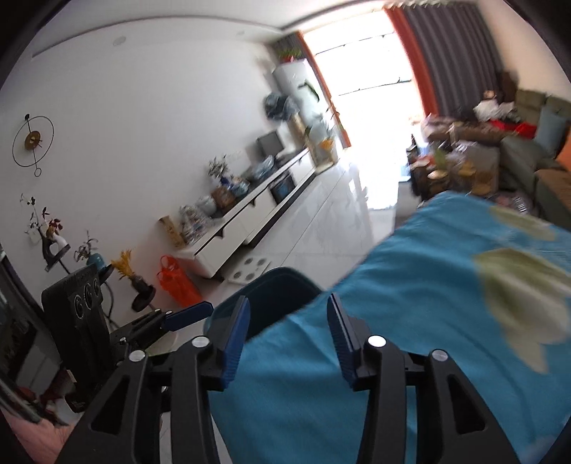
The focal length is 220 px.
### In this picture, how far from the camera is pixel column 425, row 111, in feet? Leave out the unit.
7.2

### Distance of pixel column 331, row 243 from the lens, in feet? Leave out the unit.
5.0

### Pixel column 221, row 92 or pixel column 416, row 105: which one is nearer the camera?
pixel column 221, row 92

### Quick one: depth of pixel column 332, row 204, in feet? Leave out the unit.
6.5

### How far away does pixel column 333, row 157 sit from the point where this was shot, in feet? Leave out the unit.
9.7

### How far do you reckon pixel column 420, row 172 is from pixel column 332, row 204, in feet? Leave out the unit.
3.9

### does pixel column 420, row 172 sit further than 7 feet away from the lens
nope

